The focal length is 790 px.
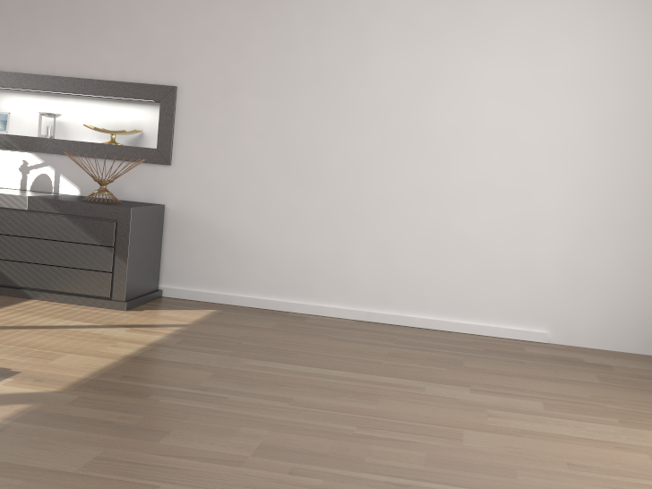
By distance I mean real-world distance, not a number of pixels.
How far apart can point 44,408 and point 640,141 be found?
11.7 ft

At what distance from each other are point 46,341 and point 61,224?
110 centimetres

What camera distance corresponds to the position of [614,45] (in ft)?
15.2

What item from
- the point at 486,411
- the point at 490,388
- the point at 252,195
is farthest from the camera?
the point at 252,195

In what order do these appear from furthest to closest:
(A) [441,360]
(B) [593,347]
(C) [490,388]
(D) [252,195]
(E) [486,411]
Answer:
(D) [252,195] > (B) [593,347] > (A) [441,360] > (C) [490,388] > (E) [486,411]

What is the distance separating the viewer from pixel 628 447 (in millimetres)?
3005

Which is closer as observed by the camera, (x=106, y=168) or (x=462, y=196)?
(x=462, y=196)

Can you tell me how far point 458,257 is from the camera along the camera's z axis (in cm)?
491

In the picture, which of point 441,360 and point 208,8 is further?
point 208,8

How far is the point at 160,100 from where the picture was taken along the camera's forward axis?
5165 mm

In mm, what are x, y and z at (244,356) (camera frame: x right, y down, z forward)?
(-393, 542, 3910)

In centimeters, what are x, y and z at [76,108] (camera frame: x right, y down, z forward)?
(-172, -94, 556)

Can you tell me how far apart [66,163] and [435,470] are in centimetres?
366

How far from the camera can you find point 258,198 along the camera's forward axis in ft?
16.8

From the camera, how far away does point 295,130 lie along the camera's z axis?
5034mm

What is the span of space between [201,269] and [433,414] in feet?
7.92

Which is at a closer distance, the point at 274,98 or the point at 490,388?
the point at 490,388

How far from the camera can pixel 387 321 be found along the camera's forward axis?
500 cm

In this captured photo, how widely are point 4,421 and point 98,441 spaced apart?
0.37 m

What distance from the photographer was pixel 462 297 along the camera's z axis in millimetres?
4924

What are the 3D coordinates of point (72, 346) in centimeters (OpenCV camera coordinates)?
(-119, 48, 382)

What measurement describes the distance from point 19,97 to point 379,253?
277cm

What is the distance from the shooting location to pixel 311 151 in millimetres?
5027
